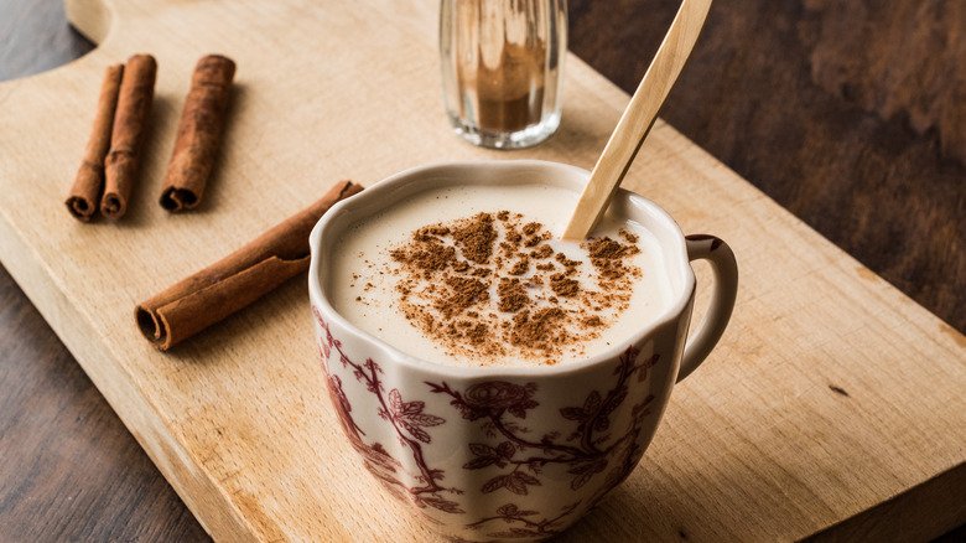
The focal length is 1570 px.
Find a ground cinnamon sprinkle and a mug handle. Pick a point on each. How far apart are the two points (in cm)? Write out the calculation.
Ground cinnamon sprinkle: pixel (508, 290), depth ≈ 34.2 cm
Mug handle: pixel (717, 299), depth ≈ 35.8 cm
Gap in the image plane ≈ 4.8 cm
Depth gap = 35.8 - 34.2 = 1.6 cm
Total distance = √(gap in the image plane² + depth gap²) = √(4.8² + 1.6²) = 5.1 cm
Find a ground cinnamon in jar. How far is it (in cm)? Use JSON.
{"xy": [508, 87], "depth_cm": 49.3}
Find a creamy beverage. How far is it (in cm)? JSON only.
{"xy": [496, 277], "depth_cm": 34.7}
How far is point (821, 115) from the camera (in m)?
0.59
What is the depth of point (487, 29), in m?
0.48
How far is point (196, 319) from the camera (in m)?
0.42
